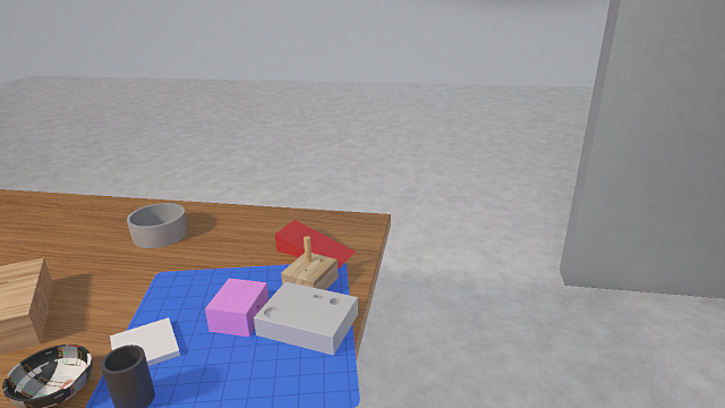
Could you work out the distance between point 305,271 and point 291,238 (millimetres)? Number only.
119

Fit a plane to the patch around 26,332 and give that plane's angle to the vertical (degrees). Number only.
0

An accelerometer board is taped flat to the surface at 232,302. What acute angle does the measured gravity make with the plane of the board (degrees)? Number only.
90

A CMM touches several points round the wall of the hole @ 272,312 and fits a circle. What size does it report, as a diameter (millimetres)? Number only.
22

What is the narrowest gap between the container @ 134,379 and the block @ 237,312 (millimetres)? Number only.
106

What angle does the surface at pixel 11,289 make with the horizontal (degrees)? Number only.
1

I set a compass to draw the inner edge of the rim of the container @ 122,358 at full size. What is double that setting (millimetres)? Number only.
37

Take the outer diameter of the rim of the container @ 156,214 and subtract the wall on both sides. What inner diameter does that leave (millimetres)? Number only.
90

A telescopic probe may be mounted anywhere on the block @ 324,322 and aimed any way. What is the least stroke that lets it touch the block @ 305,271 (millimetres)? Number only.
7

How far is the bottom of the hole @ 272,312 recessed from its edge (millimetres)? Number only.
5

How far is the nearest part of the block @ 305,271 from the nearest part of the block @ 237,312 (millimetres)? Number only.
36

